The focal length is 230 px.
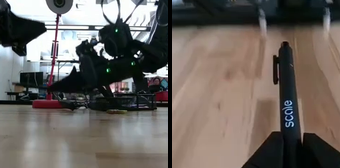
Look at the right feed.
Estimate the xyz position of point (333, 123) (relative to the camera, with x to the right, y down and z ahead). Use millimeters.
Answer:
(68, 34, 196)

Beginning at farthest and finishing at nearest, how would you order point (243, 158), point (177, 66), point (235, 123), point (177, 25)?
point (177, 25)
point (177, 66)
point (235, 123)
point (243, 158)

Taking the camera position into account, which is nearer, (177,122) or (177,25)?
(177,122)

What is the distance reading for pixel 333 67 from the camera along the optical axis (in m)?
0.277

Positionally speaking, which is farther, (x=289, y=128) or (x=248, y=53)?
(x=248, y=53)

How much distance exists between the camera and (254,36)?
377mm

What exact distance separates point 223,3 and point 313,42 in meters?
0.195

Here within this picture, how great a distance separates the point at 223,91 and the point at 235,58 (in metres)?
0.078

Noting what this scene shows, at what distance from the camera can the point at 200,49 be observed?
0.351 m

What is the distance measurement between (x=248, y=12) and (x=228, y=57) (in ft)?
0.442

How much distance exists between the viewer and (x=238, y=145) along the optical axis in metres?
0.185

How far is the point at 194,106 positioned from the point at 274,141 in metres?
0.157

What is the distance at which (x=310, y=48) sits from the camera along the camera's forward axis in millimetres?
324

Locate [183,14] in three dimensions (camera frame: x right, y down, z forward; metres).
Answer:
(-0.132, -0.126, 0.442)

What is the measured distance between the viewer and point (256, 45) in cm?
35.0

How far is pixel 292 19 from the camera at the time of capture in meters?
0.403

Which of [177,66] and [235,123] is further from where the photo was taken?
[177,66]

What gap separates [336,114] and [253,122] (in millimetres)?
75

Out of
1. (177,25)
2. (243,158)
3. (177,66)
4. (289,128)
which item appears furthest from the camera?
(177,25)

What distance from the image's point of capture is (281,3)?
414 mm

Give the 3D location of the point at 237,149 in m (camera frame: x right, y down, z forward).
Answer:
(-0.014, 0.051, 0.182)

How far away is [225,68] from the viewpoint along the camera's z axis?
0.294 m

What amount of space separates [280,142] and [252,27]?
34.4cm
